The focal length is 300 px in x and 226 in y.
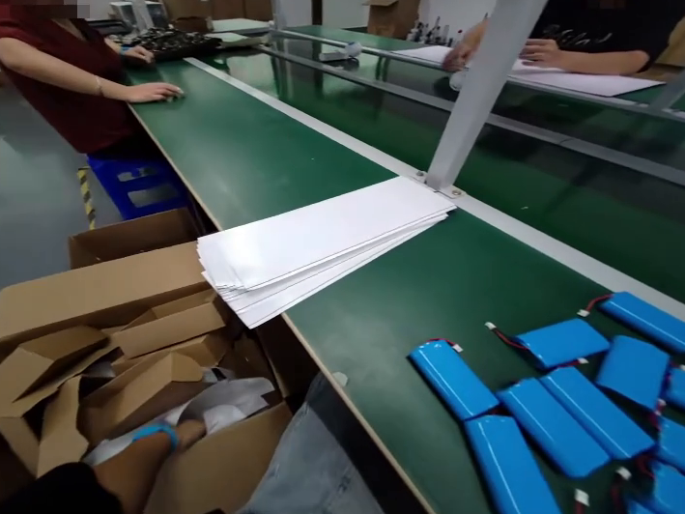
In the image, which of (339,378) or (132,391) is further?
(132,391)

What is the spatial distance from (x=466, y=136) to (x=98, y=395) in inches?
32.64

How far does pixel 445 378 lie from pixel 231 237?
0.952 feet

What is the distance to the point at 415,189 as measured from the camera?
0.44 metres

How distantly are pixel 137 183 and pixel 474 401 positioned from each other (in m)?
1.80

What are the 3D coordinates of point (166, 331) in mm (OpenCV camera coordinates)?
(-361, 202, 600)

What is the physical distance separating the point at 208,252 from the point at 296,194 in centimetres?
50.3

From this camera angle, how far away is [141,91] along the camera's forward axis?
26.86 inches

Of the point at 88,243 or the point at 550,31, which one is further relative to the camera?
the point at 550,31

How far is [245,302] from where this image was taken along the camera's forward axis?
12.34 inches

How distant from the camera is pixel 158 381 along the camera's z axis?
1.638 ft

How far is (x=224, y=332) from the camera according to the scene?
26.44 inches

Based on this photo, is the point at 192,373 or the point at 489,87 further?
the point at 192,373

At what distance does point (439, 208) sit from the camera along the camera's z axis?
413 mm

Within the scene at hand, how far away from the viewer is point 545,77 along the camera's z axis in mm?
883

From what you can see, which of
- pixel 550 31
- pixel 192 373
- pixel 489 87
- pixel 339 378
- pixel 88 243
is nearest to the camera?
pixel 339 378

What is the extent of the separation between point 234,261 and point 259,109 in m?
0.63

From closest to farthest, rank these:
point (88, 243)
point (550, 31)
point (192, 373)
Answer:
point (192, 373), point (88, 243), point (550, 31)

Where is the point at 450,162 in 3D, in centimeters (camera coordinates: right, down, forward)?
(14.6, -17.1, 40.8)

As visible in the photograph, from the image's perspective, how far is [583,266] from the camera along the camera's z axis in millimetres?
357

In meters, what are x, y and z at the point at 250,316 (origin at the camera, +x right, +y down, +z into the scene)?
(-0.094, 0.079, 0.304)

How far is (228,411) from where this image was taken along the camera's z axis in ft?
1.90

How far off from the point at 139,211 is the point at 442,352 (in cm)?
152.4
